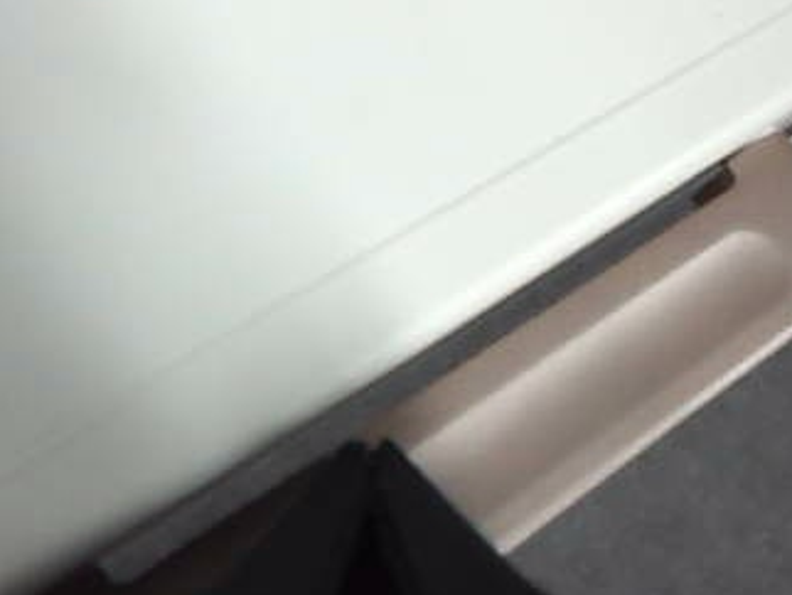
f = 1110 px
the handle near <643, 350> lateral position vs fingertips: 3.7 centimetres to the right
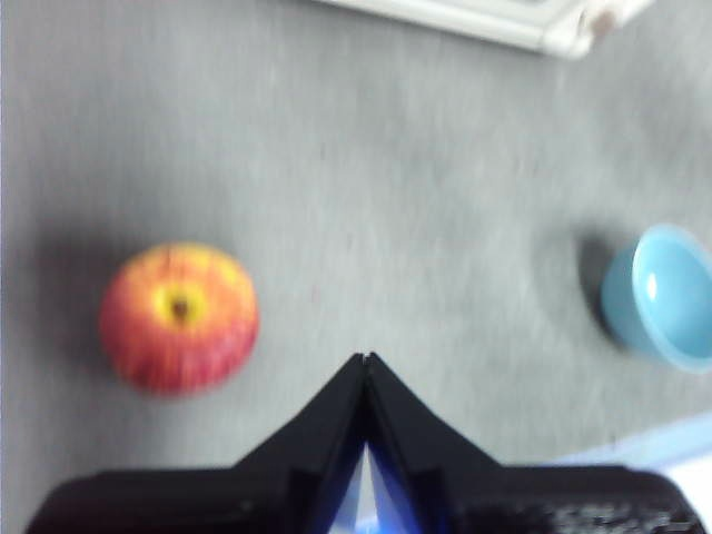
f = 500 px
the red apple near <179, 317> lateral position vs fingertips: 8.5 centimetres to the left
